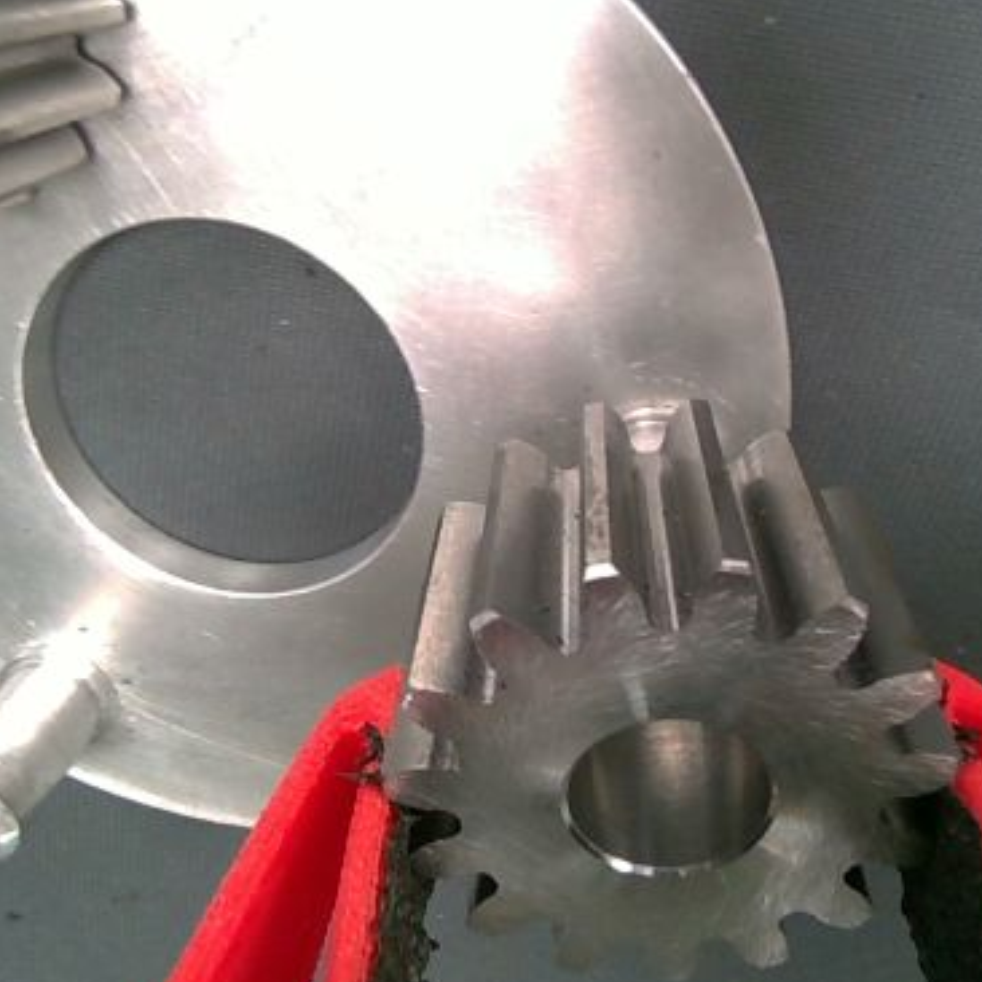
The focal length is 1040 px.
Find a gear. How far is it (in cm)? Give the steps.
Pixel: (661, 728)
Edge pixels: (493, 472), (780, 926)
Apparent size = √((780 − 493)² + (926 − 472)²) = 537 px
Actual size ≈ 4.3 cm
Distance = focal length × actual size ÷ apparent size = 1040 × 4.3 ÷ 537 = 8.3 cm
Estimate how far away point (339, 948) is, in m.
0.065
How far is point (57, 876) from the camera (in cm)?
17.3
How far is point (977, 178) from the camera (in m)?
0.112
